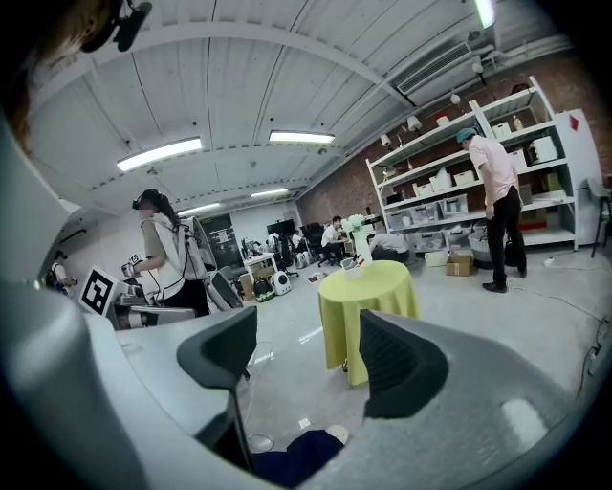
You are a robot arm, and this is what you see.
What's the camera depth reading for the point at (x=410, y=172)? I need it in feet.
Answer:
6.0
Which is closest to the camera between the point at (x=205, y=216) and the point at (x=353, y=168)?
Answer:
point at (x=353, y=168)
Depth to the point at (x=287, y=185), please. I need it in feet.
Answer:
15.6
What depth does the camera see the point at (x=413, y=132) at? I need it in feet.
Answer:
6.3
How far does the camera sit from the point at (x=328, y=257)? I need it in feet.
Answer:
12.2
